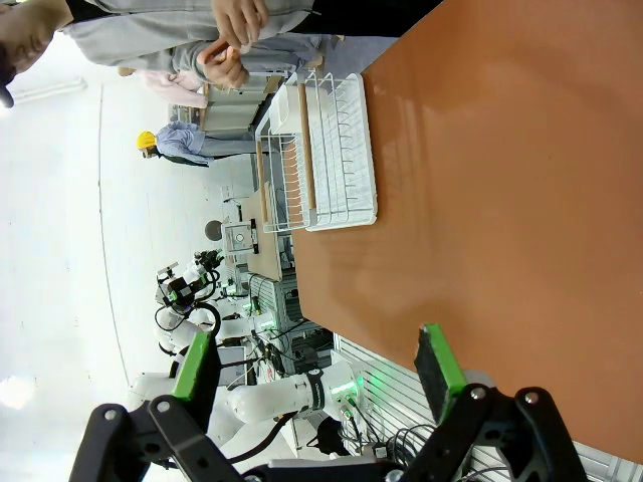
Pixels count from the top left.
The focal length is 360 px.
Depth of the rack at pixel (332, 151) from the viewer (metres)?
About 0.87 m from the camera.
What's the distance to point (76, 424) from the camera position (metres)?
That's 4.33 m.
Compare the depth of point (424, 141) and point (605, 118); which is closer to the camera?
Should be point (605, 118).
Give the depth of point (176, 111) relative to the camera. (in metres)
I'd say 5.09 m.
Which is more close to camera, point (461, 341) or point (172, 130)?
Point (461, 341), I think.
